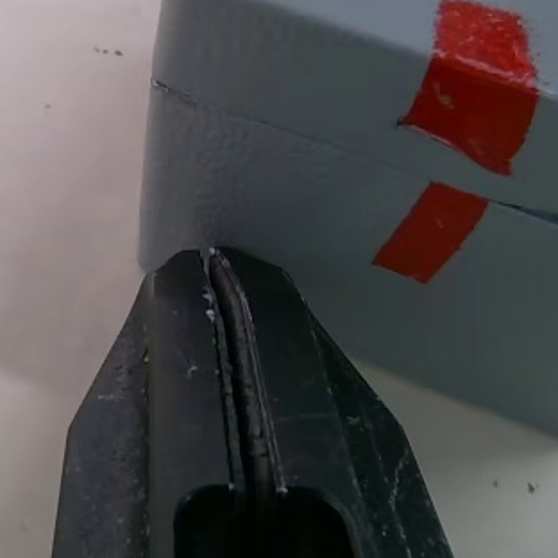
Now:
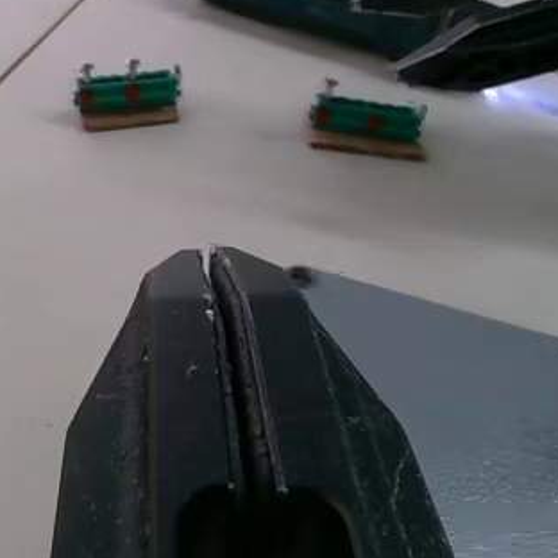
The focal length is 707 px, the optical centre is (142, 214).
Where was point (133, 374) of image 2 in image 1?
on the gripper
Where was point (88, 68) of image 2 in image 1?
out of view
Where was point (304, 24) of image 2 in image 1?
out of view
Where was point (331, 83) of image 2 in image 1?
out of view
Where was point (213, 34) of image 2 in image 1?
out of view
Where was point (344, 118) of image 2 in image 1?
out of view
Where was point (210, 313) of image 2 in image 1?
on the gripper
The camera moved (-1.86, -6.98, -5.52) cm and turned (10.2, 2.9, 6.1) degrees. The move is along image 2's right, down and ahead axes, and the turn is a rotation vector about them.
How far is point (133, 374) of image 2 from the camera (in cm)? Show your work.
Same point in image 1: it moves with the camera, so can't triangulate
Depth by eye ≈ 7.1 cm
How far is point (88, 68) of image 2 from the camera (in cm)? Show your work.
Same point in image 1: out of view, so can't triangulate
Depth by eye ≈ 29.9 cm
